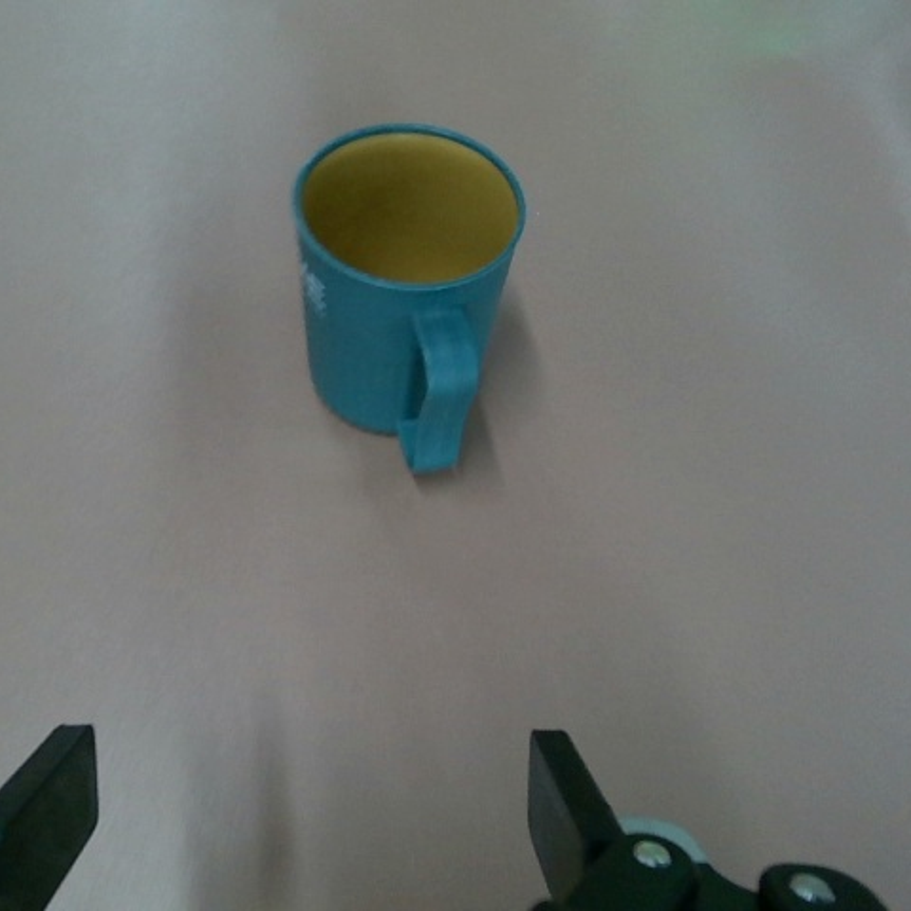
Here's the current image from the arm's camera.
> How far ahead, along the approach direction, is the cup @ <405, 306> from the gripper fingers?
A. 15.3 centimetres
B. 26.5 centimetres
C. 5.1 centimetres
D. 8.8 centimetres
D.
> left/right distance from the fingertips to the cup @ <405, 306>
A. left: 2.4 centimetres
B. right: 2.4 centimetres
B.
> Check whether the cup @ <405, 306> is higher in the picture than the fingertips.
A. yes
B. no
A.
